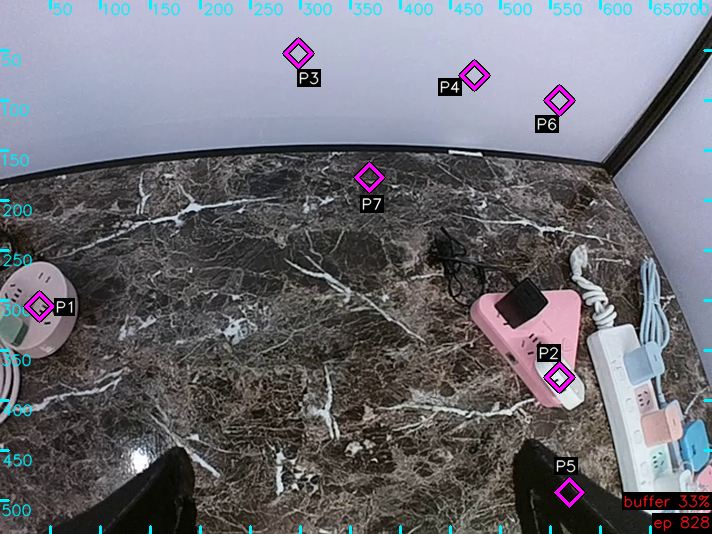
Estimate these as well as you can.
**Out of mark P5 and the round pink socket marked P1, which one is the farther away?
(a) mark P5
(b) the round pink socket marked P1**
(b)

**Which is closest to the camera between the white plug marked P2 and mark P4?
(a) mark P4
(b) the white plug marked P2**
(b)

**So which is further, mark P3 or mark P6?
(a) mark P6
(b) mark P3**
(a)

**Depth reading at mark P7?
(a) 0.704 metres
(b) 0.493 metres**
(b)

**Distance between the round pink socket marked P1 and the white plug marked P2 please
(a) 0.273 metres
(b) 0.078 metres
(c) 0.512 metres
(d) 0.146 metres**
(c)

